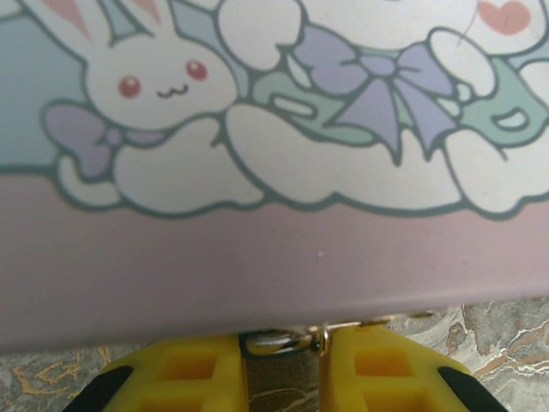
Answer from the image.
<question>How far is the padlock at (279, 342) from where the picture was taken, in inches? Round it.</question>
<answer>3</answer>
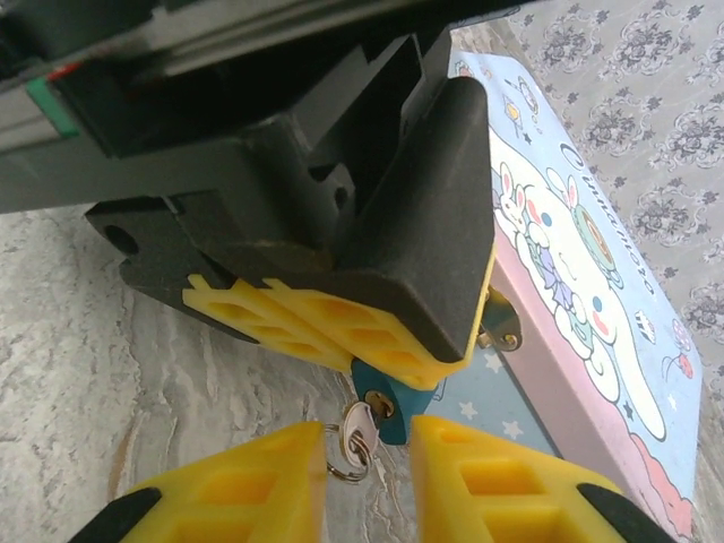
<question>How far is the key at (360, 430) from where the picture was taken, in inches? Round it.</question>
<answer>4</answer>
